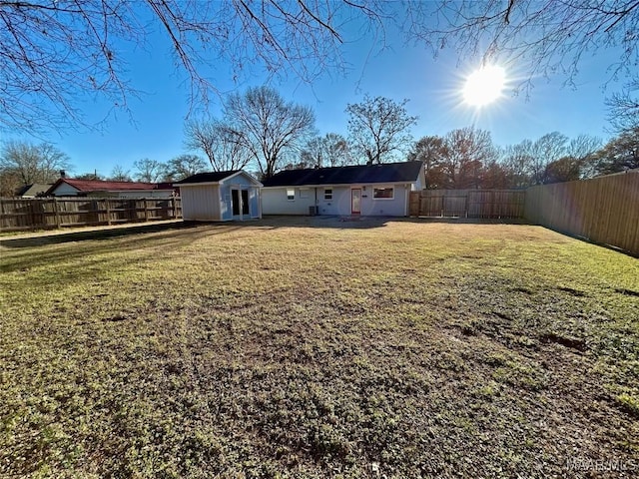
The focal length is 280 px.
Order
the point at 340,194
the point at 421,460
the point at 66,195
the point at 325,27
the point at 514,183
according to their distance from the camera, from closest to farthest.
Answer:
the point at 421,460 < the point at 325,27 < the point at 340,194 < the point at 66,195 < the point at 514,183

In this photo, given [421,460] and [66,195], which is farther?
[66,195]

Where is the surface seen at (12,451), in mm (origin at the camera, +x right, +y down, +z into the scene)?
(-1608, 1111, 1451)

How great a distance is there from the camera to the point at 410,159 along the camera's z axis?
2905 centimetres

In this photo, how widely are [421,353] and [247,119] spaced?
29.5 m

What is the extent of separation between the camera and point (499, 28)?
2846 millimetres

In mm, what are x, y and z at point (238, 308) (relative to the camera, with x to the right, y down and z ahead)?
(-997, 851, 3396)

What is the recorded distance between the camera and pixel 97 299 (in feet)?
12.3

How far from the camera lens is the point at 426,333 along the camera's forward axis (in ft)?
8.91

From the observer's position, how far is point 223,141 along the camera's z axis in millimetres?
33156

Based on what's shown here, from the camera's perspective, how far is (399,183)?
16.9m

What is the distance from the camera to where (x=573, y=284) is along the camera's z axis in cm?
406

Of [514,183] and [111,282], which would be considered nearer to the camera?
[111,282]

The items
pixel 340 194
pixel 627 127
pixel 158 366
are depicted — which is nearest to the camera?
pixel 158 366

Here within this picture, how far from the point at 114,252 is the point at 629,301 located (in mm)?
9668

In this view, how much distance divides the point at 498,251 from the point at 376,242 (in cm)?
297

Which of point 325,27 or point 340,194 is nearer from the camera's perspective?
point 325,27

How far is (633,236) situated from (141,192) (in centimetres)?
3134

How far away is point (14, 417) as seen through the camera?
169cm

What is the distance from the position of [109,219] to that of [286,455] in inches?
711

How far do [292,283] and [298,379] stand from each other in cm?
233

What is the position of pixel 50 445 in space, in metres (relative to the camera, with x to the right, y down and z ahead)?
(-1.45, 1.11, 1.49)

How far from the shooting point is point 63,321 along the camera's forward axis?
309 centimetres
